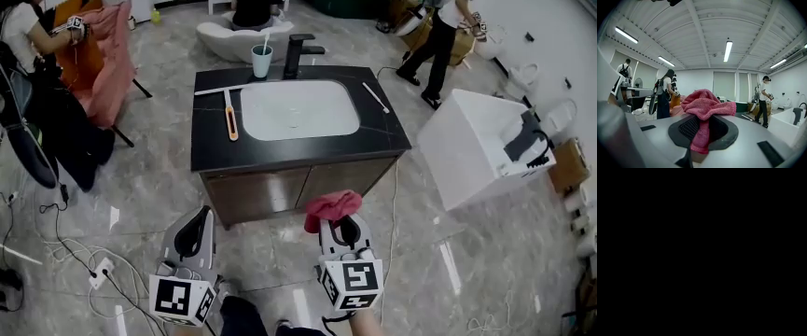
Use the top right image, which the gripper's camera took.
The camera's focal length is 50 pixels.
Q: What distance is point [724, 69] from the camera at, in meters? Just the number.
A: 3.33
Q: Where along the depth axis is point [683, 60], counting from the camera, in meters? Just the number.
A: 3.03
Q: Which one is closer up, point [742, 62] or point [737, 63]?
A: point [742, 62]
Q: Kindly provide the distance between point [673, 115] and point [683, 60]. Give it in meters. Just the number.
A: 2.96
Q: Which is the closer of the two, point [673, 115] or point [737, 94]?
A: point [673, 115]
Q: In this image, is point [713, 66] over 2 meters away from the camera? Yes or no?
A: yes
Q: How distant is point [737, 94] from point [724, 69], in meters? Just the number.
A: 1.89
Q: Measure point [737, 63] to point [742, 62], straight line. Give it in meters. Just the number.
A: 0.52
